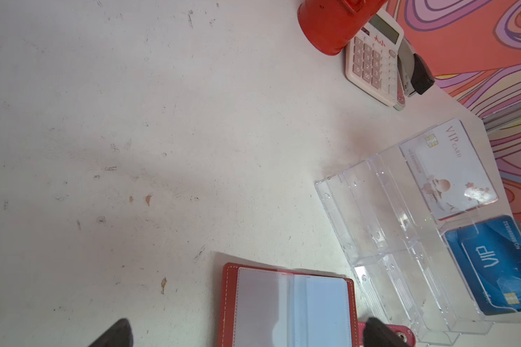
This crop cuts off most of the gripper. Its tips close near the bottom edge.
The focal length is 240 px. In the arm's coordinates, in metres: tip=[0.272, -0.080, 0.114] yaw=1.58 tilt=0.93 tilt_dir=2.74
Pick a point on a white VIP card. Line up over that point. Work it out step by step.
White VIP card: pixel (446, 169)
Spot straight below the gripper: (181, 315)
Offset right in the picture: about 0.246 m
Offset up in the picture: about 0.130 m
Picture right, in the arm's axes = (cos(yaw), sin(yaw)) = (cos(1.58), sin(1.58)) = (-0.009, 1.000)
Picture up, in the arm's axes = (-sin(yaw), cos(yaw)) = (-1.000, -0.009)
Move = offset right * picture right + offset up * picture up = 0.246 * (-0.009, 1.000) + 0.130 * (-1.000, -0.009) = (-0.132, 0.245) m
New position = tip + move = (0.272, -0.080) + (-0.132, 0.245) = (0.140, 0.165) m
Length of the move = sqrt((-0.132)^2 + 0.245^2) = 0.278 m
Lined up before the move (within 0.02 m)? 0.278 >= 0.02, so no
